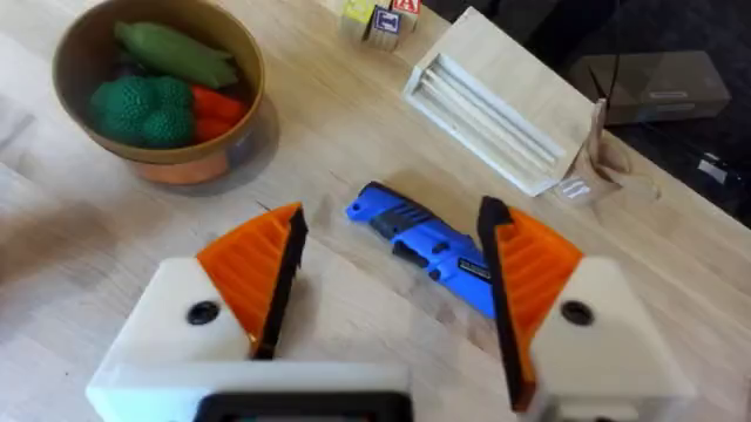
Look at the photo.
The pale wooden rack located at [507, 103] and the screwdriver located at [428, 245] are 191 mm apart.
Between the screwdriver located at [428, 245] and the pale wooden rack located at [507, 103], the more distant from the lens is the pale wooden rack.
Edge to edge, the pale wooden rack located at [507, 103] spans 137 mm.
